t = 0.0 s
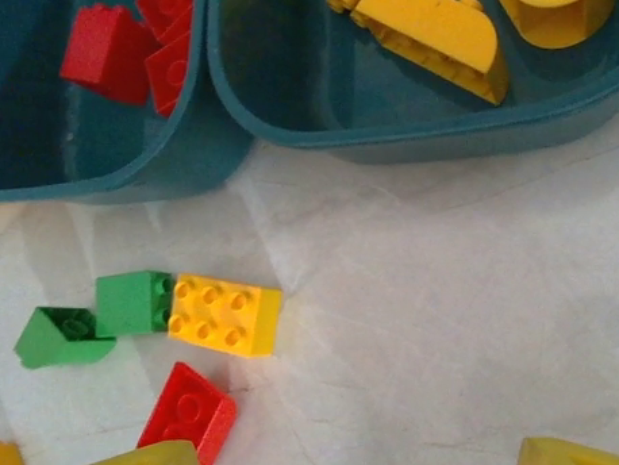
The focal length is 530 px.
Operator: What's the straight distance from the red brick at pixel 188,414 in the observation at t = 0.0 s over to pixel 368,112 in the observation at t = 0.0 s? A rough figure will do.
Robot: 160 mm
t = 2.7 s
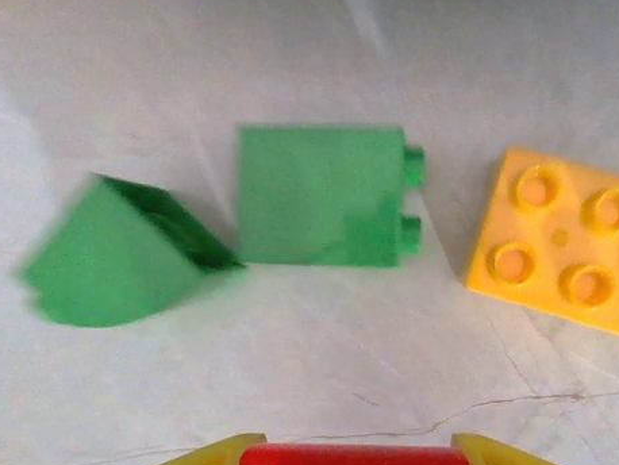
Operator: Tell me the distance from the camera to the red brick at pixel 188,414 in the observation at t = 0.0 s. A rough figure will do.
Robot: 241 mm
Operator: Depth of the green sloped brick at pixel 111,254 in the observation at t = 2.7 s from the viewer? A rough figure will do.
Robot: 112 mm
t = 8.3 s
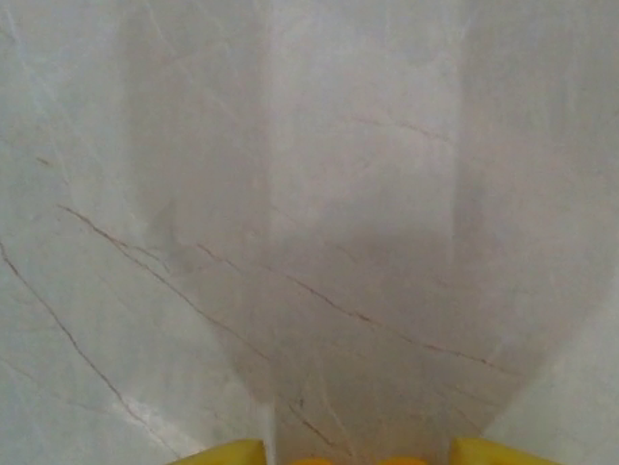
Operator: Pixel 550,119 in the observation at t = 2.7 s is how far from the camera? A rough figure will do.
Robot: 126 mm
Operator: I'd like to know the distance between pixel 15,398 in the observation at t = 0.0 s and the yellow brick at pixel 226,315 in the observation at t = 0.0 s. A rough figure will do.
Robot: 178 mm
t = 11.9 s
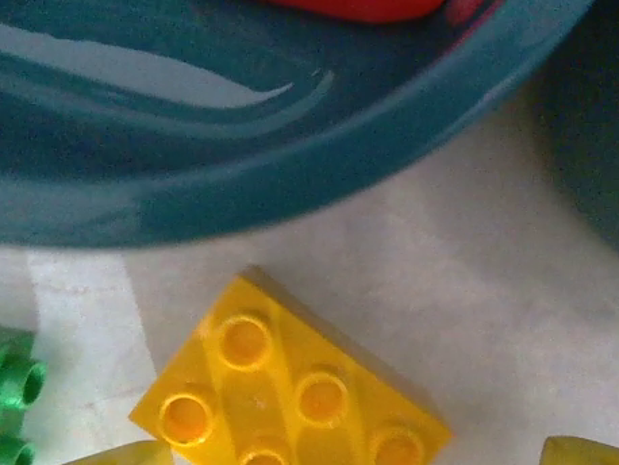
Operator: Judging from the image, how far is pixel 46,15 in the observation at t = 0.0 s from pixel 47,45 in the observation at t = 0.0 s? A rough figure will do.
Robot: 18 mm
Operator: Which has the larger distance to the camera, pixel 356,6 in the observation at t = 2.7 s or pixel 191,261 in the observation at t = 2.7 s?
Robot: pixel 356,6 in the observation at t = 2.7 s
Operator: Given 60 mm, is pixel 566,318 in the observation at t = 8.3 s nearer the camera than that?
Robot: no
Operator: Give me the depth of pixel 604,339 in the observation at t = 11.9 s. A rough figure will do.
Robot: 109 mm
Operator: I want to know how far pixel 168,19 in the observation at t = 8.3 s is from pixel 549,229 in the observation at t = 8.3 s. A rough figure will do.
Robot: 78 mm
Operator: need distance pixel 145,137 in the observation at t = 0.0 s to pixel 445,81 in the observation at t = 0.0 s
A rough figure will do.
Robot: 169 mm
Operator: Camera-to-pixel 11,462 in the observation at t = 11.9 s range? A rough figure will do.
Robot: 99 mm
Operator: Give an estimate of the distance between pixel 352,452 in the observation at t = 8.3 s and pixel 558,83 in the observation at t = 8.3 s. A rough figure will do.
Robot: 75 mm
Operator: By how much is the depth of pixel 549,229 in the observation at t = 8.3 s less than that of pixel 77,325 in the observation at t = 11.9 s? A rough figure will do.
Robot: 20 mm
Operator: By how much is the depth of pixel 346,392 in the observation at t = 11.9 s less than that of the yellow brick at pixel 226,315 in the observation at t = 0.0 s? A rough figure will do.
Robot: 143 mm
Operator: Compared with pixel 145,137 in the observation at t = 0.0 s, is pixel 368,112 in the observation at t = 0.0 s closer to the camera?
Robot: yes
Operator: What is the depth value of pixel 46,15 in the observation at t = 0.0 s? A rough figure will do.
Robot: 333 mm
